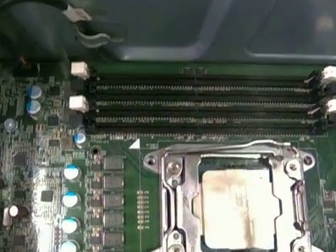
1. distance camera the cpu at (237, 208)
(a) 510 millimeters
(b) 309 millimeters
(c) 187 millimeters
(c)
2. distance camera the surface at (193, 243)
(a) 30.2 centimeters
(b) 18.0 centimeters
(b)
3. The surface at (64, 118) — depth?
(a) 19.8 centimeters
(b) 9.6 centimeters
(a)
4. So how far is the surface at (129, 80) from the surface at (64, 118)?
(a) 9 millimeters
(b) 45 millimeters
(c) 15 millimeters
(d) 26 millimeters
(b)
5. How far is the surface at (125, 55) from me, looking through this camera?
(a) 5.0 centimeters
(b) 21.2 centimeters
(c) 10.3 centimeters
(b)
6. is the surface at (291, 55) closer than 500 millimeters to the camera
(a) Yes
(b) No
(a)
